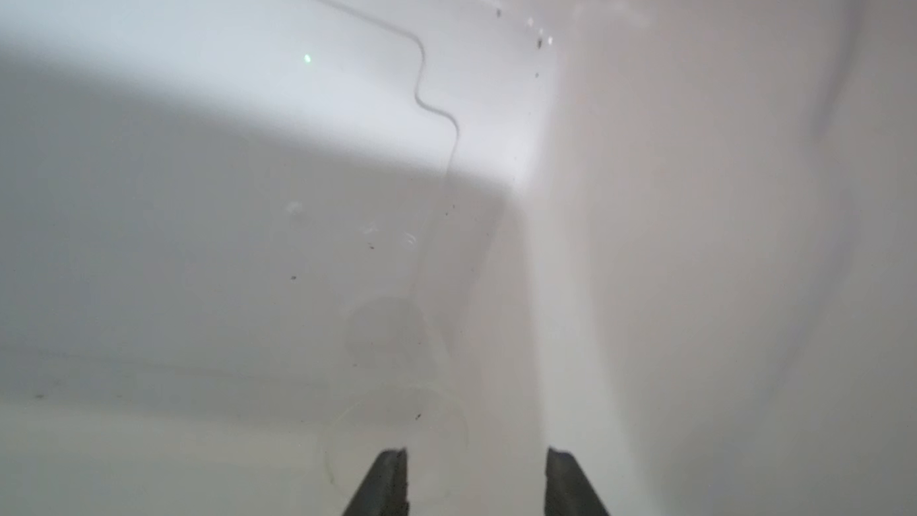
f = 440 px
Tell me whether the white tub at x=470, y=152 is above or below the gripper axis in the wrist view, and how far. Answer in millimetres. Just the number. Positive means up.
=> 33
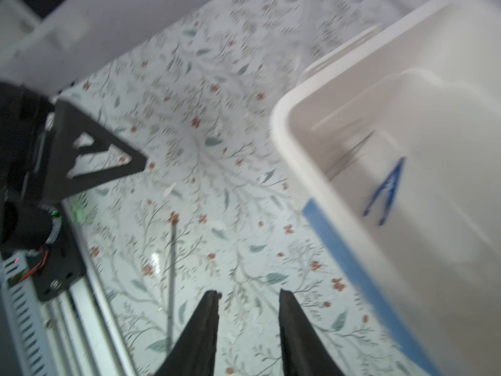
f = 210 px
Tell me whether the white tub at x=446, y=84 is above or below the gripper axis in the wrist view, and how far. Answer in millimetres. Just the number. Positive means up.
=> 74
